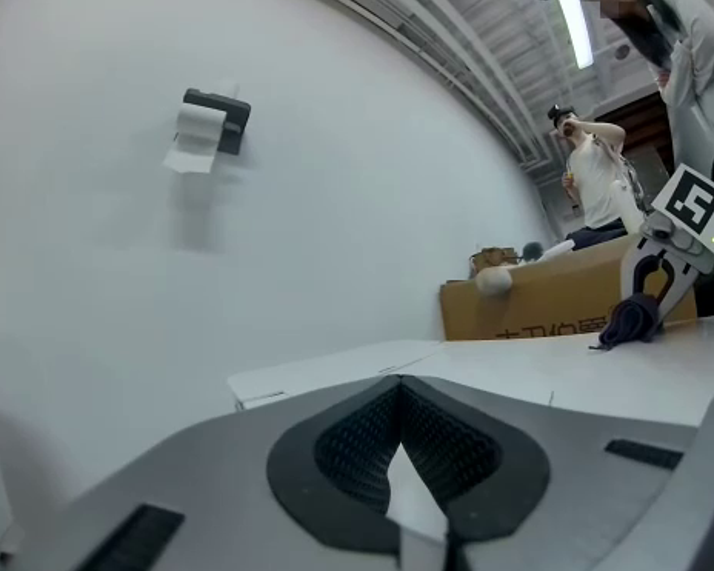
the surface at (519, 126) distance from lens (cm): 192.2
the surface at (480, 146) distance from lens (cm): 156.4
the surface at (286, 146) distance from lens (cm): 62.2
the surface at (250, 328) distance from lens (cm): 51.3
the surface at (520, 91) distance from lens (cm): 162.5
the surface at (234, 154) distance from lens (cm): 53.6
